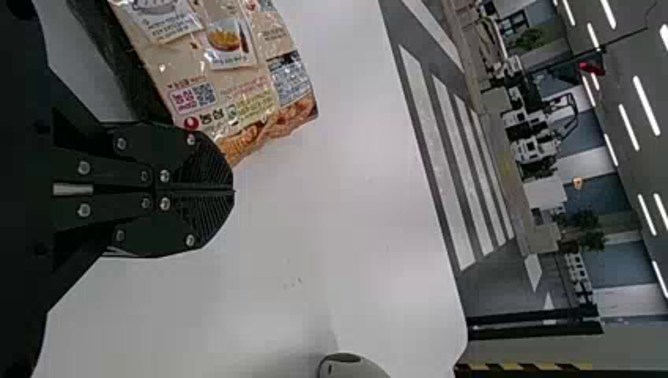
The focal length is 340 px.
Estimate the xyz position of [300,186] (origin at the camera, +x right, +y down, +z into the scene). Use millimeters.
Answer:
(-37, -1, 321)

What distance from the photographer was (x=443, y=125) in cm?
392.2

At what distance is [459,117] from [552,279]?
20.672ft

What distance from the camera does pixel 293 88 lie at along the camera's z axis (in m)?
0.275

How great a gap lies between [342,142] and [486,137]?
6432 millimetres

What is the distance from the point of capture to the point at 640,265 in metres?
11.713

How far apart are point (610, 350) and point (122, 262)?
2.592 m

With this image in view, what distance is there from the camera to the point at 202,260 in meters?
0.222

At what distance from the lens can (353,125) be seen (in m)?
0.444

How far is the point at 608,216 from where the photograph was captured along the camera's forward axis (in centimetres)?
1225.0

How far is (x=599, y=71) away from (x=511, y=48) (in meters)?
9.255

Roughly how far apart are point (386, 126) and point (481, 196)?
433.6 centimetres

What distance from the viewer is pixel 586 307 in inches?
84.30

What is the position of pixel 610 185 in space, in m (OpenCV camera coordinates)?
(9.797, -0.088, 12.256)

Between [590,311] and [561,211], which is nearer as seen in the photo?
[590,311]

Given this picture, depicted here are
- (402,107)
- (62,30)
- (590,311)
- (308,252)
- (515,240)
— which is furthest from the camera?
(515,240)

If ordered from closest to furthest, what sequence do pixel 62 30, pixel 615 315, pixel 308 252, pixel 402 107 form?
pixel 62 30 → pixel 308 252 → pixel 402 107 → pixel 615 315

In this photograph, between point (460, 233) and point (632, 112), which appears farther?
point (632, 112)

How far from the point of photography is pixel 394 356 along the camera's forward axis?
37.0cm

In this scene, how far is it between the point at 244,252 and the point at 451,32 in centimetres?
713.1

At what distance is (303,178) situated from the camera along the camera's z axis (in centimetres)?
32.9

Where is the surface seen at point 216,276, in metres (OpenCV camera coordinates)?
(-0.081, 0.059, 0.226)

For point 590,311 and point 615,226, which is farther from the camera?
point 615,226
